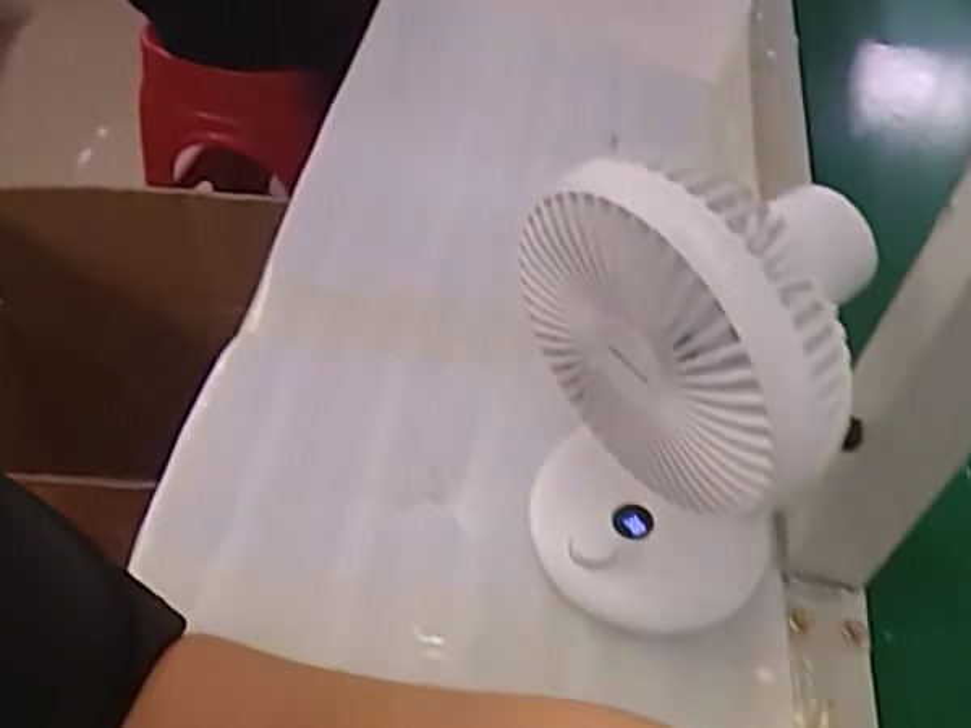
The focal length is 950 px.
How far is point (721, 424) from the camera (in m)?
0.321
